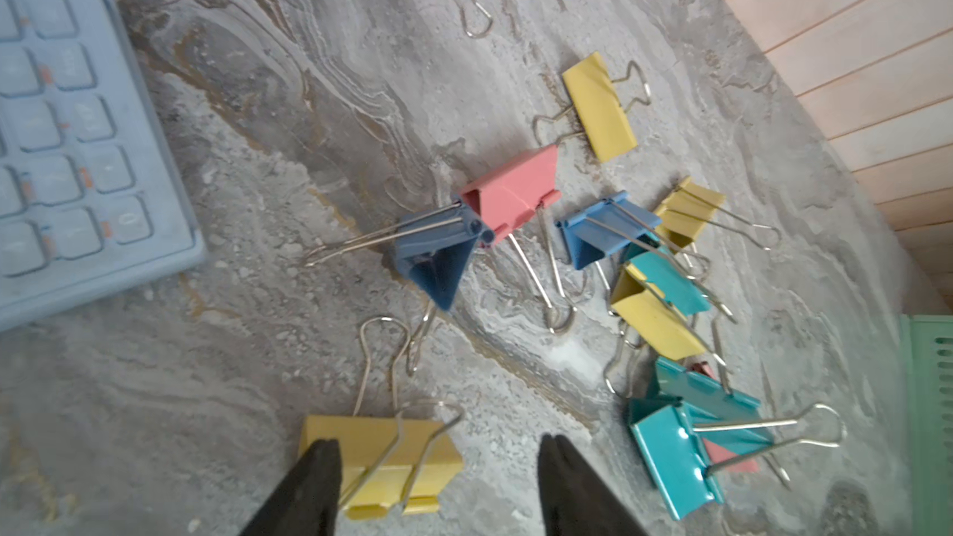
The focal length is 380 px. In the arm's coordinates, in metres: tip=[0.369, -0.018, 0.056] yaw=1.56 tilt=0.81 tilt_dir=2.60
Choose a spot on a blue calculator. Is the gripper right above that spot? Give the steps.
Blue calculator: at (28, 157)
Going straight down, the gripper lands at: (395, 422)
Offset right in the picture ≈ -0.095 m
Offset up in the picture ≈ 0.066 m
Picture right, in the arm's axes = (cos(yaw), sin(yaw)) = (cos(1.56), sin(1.56)) = (0.011, 1.000)
Picture up, in the arm's axes = (-sin(yaw), cos(yaw)) = (-1.000, 0.011)
Move = offset right × picture right + offset up × picture up = -0.095 × (0.011, 1.000) + 0.066 × (-1.000, 0.011) = (-0.067, -0.094) m
New position = tip + move = (0.369, -0.018) + (-0.067, -0.094) = (0.302, -0.112) m
Distance to move = √((-0.067)² + (-0.094)²) = 0.115 m
Lined up (within 0.02 m)? 0.115 ≥ 0.02, so no
